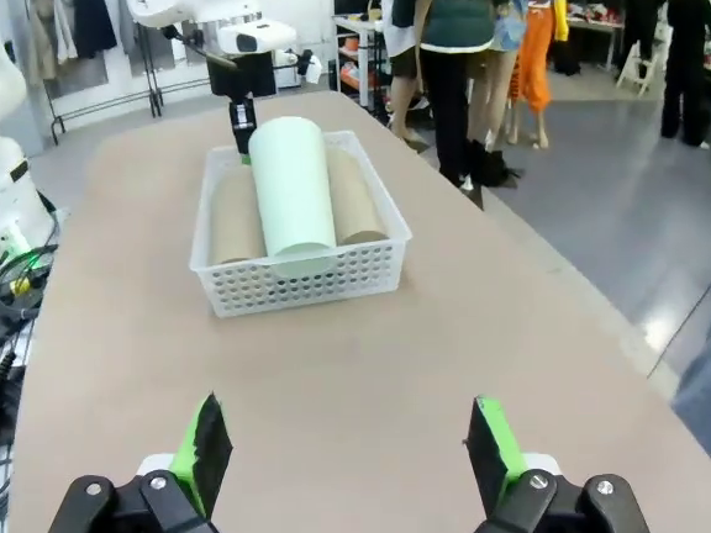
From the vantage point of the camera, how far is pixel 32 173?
280.3cm

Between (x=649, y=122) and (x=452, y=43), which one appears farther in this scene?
(x=649, y=122)

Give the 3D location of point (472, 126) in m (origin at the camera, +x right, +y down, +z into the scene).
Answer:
(0.632, -0.758, 2.288)

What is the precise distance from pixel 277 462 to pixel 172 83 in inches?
160.30

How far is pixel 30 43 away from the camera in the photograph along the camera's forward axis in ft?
8.800

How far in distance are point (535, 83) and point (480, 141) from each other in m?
0.665

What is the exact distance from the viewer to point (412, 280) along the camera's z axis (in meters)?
0.484

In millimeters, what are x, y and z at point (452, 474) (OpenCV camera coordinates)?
(74, 158, 310)

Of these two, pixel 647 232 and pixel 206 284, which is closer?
pixel 206 284

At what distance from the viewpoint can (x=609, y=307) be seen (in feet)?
5.293

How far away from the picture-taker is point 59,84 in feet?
10.410

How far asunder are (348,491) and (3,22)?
4214 mm

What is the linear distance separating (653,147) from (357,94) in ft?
7.925

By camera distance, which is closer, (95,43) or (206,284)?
(206,284)

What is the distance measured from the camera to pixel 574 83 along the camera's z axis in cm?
408.3

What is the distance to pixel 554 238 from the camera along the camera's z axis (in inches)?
77.74

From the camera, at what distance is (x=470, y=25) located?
1.647 m
